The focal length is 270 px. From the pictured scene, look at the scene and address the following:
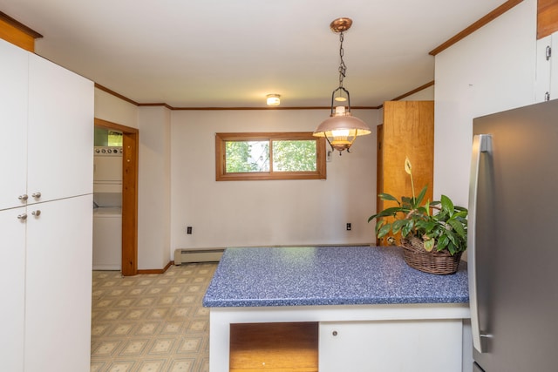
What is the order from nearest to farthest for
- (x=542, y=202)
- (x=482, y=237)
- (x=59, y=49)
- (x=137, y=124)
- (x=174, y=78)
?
(x=542, y=202), (x=482, y=237), (x=59, y=49), (x=174, y=78), (x=137, y=124)

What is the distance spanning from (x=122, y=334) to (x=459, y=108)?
3.31m

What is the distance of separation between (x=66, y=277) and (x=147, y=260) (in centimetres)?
225

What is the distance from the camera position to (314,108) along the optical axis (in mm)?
4109

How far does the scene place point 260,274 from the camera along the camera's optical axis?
1.39 meters

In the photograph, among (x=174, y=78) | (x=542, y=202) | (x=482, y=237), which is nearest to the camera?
(x=542, y=202)

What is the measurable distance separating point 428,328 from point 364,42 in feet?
6.03

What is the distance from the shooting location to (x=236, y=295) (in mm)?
1147

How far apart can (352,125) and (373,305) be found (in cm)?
89

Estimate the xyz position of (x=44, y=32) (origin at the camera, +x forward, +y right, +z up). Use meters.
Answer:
(1.78, -1.55, 1.02)

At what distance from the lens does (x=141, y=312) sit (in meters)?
2.79

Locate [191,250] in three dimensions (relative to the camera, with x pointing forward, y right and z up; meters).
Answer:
(4.07, -1.33, -0.98)

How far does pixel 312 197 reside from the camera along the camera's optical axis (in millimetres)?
4176

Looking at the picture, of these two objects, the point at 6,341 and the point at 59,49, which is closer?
the point at 6,341

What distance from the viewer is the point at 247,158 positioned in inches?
165

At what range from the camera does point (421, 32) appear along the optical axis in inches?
71.2

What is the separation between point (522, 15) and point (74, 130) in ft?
8.55

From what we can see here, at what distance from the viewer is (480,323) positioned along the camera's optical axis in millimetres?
966

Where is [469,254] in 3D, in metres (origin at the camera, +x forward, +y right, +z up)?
(0.97, 0.69, -0.25)

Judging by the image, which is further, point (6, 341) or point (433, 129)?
point (433, 129)

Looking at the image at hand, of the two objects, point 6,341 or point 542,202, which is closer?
point 542,202

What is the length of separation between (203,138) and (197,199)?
938 mm

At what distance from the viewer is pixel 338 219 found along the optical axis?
4.21m
